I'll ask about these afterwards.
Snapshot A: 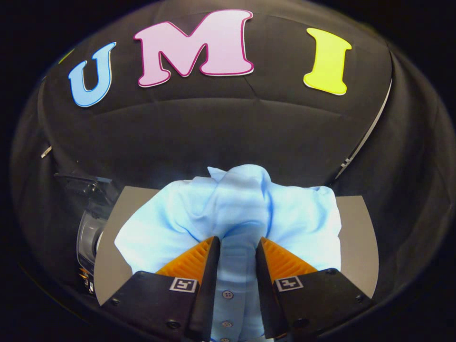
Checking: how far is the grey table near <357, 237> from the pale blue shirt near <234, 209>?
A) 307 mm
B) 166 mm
B
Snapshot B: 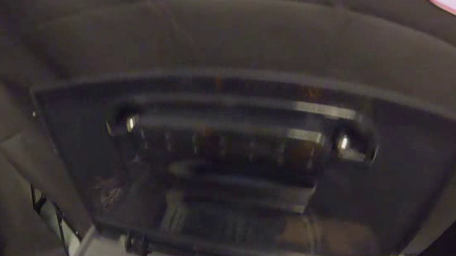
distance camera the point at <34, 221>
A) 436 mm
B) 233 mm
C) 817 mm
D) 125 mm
C
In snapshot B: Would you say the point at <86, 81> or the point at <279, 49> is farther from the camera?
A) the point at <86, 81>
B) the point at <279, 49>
B
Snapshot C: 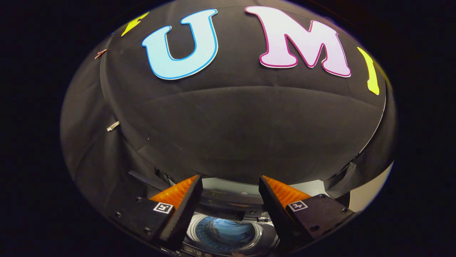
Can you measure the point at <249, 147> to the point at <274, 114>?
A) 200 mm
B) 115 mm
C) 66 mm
A
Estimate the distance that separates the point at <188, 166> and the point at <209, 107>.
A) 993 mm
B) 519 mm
B
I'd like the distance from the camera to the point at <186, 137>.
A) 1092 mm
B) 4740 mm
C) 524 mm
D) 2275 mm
C
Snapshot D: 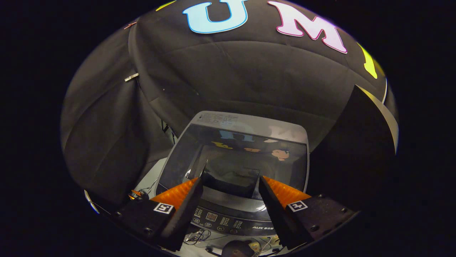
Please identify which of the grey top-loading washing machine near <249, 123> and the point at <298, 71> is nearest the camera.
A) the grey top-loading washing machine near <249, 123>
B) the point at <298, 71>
A
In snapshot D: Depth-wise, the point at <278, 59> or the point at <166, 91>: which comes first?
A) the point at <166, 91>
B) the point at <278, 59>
B
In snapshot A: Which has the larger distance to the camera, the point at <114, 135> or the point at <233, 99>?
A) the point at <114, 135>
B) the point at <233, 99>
A
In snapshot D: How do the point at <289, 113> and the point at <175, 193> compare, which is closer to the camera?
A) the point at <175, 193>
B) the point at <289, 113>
A
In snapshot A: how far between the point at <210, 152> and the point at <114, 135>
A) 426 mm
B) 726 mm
A
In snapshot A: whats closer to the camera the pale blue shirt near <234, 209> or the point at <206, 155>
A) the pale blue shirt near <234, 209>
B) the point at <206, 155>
A
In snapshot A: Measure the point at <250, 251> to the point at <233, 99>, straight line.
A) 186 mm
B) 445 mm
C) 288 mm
B
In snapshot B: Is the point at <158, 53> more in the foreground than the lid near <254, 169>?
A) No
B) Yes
A
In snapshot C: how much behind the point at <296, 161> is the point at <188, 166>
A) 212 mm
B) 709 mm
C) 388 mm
A
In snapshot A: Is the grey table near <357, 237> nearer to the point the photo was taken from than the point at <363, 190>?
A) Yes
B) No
A
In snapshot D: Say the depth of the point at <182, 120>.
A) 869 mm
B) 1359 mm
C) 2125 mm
A
